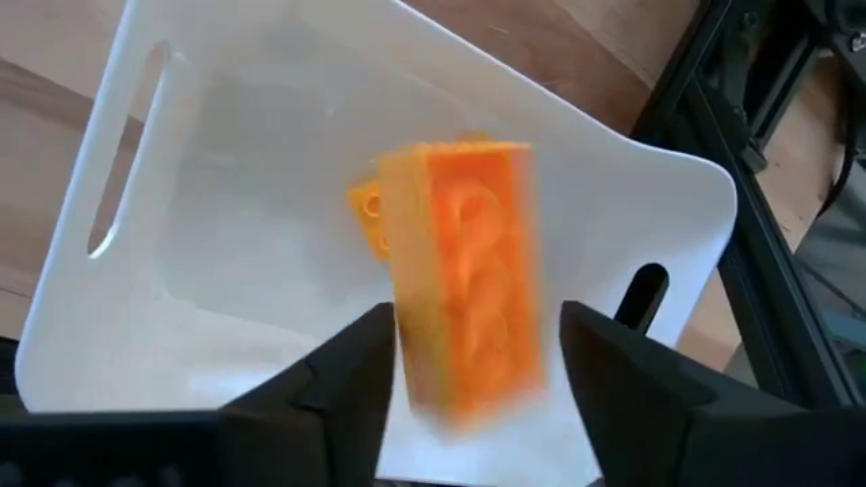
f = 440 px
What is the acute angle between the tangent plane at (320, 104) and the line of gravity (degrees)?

90 degrees.

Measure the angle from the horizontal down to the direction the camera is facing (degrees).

66 degrees.

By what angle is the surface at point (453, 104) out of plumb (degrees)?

89 degrees.

